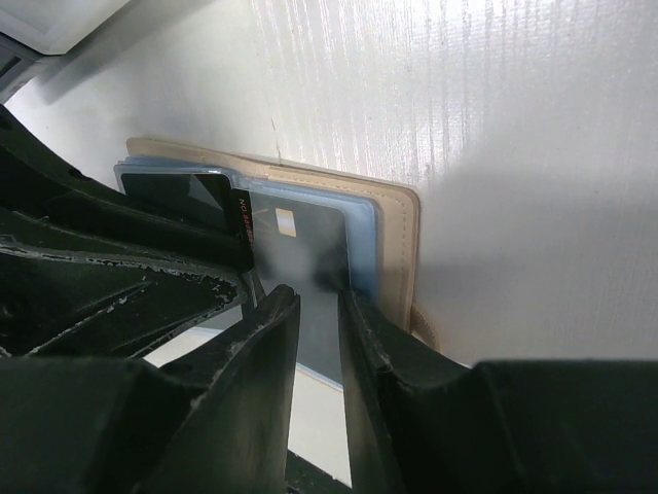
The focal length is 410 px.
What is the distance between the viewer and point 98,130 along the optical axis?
0.227m

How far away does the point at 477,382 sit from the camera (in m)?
0.032

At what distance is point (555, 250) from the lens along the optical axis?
103 millimetres

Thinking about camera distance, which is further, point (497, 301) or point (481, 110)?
point (497, 301)

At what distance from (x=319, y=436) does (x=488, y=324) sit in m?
0.141

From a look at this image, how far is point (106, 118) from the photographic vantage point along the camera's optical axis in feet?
0.707

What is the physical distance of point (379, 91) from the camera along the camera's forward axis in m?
0.113

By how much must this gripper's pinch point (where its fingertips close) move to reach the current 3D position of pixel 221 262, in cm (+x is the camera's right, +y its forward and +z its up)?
(-4.4, 2.8, 1.0)

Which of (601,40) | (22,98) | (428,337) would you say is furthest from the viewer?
(22,98)

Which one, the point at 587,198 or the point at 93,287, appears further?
the point at 93,287

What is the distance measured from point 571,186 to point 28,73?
22.4 cm

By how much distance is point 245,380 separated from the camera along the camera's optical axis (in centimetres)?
6.0

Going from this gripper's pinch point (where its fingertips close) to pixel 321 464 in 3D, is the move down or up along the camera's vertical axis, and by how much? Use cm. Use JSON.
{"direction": "down", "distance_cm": 11.2}

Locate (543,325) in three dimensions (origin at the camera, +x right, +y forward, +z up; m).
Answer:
(0.062, 0.114, -0.023)

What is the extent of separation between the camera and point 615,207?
91 mm

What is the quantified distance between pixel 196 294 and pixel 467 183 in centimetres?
10.5

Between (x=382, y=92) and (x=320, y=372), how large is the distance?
0.132m

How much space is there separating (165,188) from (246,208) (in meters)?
0.044

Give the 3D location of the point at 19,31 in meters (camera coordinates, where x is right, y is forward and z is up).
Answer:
(-0.113, 0.147, 0.078)

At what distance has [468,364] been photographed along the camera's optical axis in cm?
13.6

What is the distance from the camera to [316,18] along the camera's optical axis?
0.379ft

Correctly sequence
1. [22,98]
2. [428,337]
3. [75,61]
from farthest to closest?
[22,98] > [75,61] > [428,337]

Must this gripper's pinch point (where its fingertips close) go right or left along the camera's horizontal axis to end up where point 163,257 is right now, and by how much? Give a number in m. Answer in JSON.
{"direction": "left", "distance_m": 0.057}

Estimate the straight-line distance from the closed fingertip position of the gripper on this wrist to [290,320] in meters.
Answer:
0.033

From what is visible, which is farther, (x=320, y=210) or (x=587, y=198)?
(x=320, y=210)

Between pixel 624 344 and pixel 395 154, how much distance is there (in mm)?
78

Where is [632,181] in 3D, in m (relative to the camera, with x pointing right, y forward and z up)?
(0.066, 0.087, 0.013)
